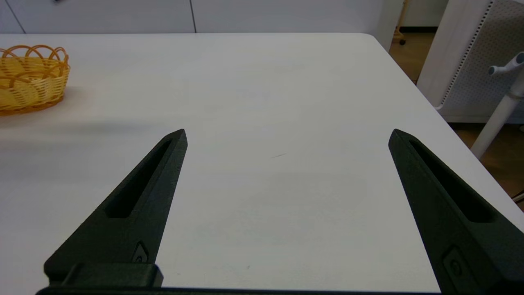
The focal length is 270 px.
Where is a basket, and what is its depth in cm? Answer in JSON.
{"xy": [28, 77], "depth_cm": 36.4}
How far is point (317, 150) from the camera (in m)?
0.343
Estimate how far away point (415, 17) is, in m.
2.588
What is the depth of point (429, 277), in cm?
23.6
